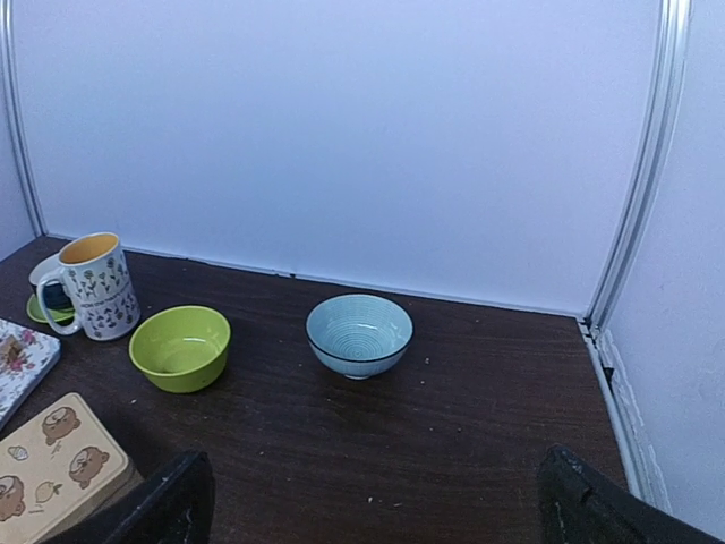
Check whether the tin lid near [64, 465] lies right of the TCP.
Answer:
No.
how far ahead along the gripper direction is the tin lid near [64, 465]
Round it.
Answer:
0.07 m.
